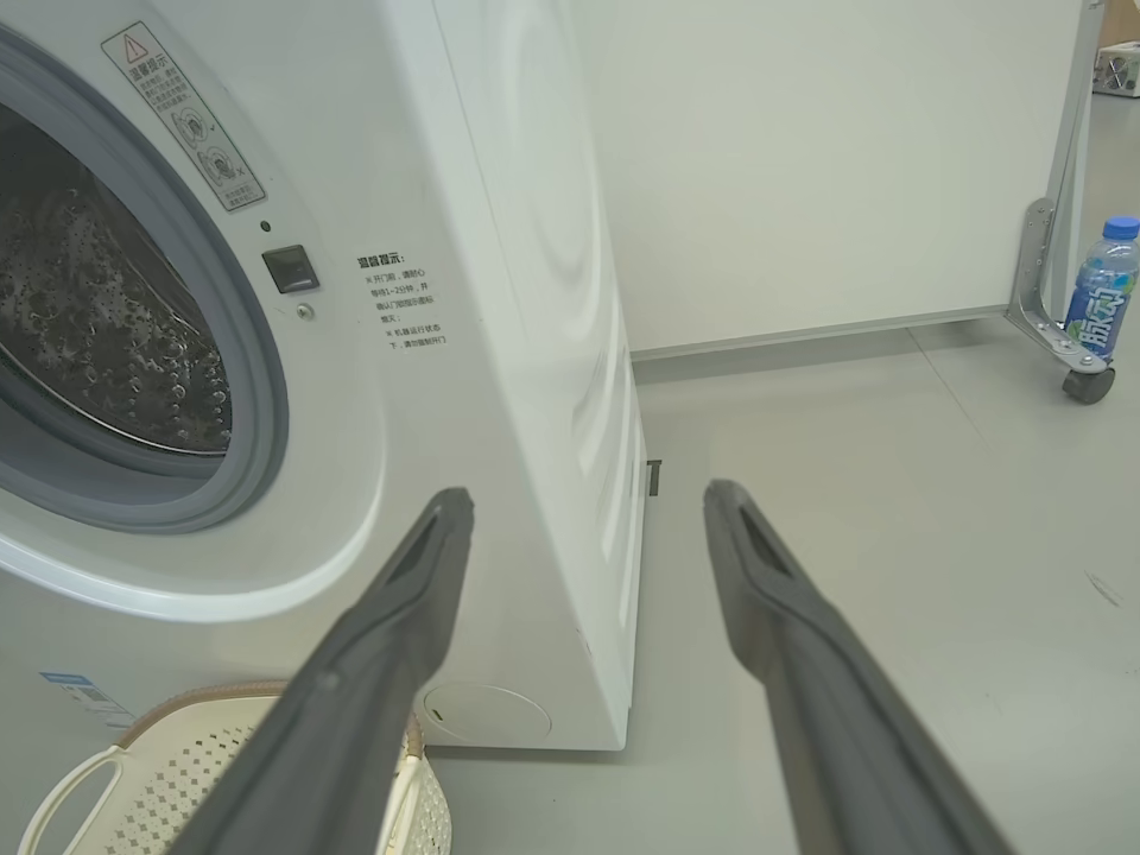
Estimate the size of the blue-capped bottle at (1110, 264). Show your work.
True span: about 16.8 cm
Endpoints: (1088, 349), (1123, 216)
Span in pixels = sqrt((1123 - 1088)^2 + (349 - 216)^2) = 138 px
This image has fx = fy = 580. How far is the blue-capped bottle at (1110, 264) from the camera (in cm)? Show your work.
Distance = focal length * true span / span in pixels = 580 * 16.8 / 138 = 70.6 cm
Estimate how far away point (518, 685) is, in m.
0.441
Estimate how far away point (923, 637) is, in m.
0.541
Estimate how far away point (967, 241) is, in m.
0.760
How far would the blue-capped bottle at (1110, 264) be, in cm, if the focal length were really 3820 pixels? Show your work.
Distance = focal length * true span / span in pixels = 3820 * 16.8 / 138 = 465.0 cm
